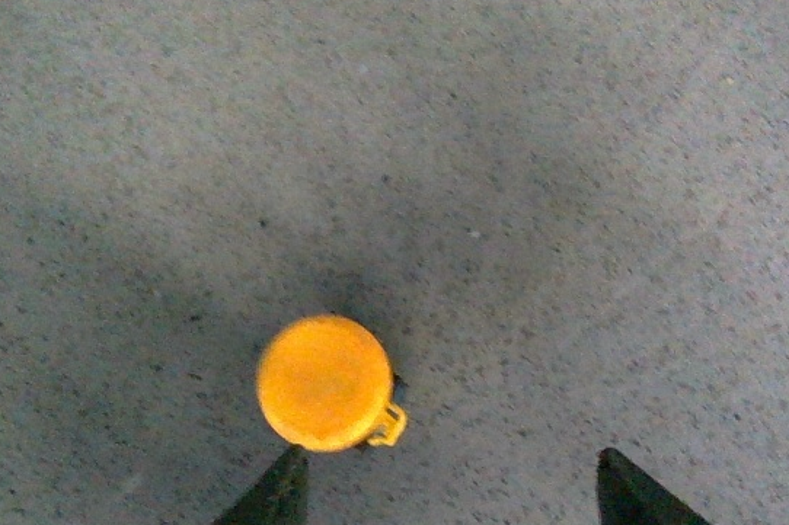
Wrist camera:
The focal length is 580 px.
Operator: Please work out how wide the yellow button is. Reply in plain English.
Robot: To fit around the yellow button, the fingers should spread 4 cm.
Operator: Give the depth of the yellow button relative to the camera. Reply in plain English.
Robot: The yellow button is at a depth of 16 cm.
